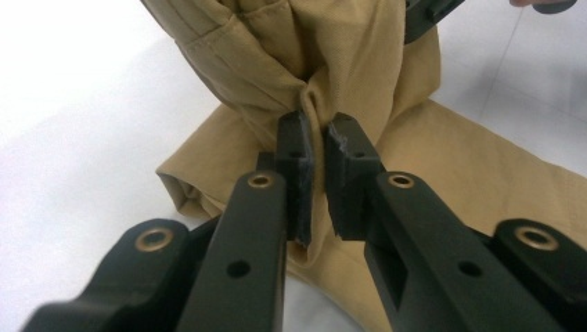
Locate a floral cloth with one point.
This photo doesn't show any floral cloth.
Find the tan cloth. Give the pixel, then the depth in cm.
<346, 62>, 9.7 cm
